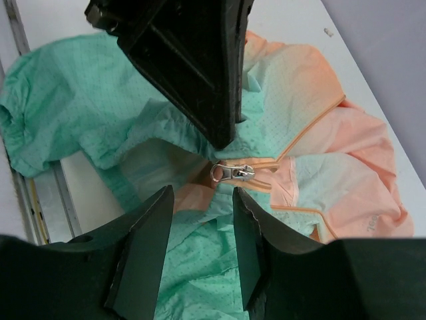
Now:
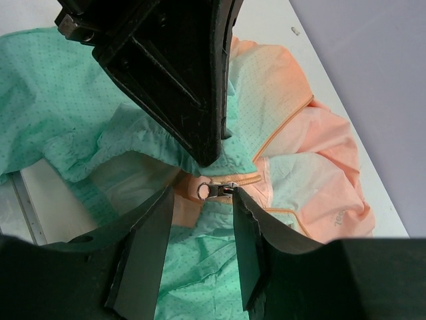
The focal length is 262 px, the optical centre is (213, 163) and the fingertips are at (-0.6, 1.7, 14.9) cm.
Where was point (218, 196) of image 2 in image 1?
[231, 178]
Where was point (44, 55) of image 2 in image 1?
[85, 58]
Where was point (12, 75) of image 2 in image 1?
[57, 75]
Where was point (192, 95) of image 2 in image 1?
[206, 79]
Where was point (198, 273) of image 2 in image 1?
[218, 266]
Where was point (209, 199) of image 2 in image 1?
[222, 181]
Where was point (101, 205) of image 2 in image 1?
[129, 195]
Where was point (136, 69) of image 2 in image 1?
[156, 57]
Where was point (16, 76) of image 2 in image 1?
[60, 76]
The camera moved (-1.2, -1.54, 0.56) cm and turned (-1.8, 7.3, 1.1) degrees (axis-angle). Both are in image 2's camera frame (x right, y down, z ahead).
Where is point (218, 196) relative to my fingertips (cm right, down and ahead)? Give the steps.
In image 1: (231, 178)
Lens distortion: small
Without the rotation = (231, 178) rotated by (1.8, -7.3, -1.1) degrees = (198, 170)
Disparity in y = 170 - 196 = -26 px
Pixels from centre = 170 - 163 = 7 px
Depth = (focal length * move down - pixels from centre * move ahead) / disparity = (262 * (-1.54) - 7 * 0.56) / (-26) = (-403.48 - 3.92) / (-26) = -407.4 / (-26) = 15.7 cm
Right of the camera = (x - centre x) * depth / focal length = (218 - 213) * 15.7 / 262 = 0.3 cm
Down from the camera = (y - centre y) * depth / focal length = (196 - 163) * 15.7 / 262 = 2.0 cm
Offset = (right, down, depth) - fingertips = (0.3, 2.0, 15.7) - (-0.6, 1.7, 14.9) = (0.9, 0.3, 0.8) cm
Between the fingers? yes
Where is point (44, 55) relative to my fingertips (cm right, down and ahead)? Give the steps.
In image 1: (85, 58)
Lens distortion: small
Without the rotation = (85, 58) rotated by (1.8, -7.3, -1.1) degrees = (36, 43)
Disparity in y = 43 - 55 = -12 px
Pixels from centre = 43 - 163 = -120 px
Depth = (focal length * move down - pixels from centre * move ahead) / disparity = (262 * (-1.54) - (-120) * 0.56) / (-12) = (-403.48 - (-67.2)) / (-12) = -336.28 / (-12) = 28.0 cm
Right of the camera: about -18.3 cm
Down from the camera: about -11.8 cm
Offset = (right, down, depth) - fingertips = (-18.3, -11.8, 28.0) - (-0.6, 1.7, 14.9) = (-17.7, -13.5, 13.1) cm
Between the fingers? no
